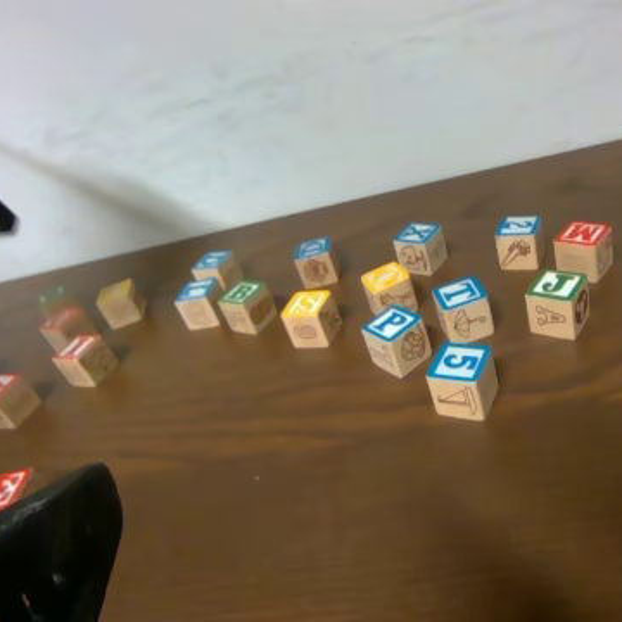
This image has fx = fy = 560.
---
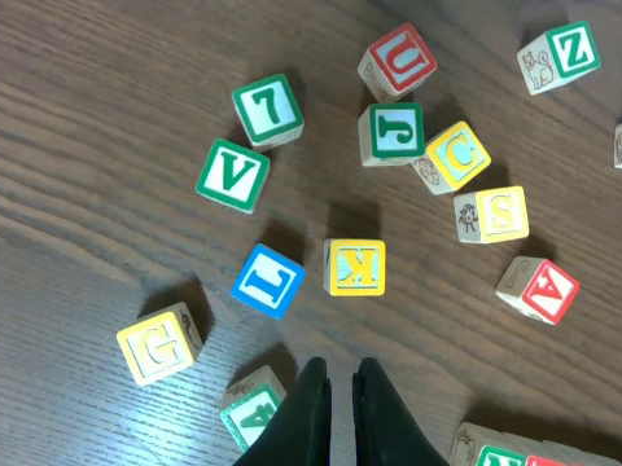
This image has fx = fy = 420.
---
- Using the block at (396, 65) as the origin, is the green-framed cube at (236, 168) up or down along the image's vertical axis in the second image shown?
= down
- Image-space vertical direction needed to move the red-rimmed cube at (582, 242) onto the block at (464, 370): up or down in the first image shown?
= down
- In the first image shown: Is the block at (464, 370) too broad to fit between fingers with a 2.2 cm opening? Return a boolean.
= True
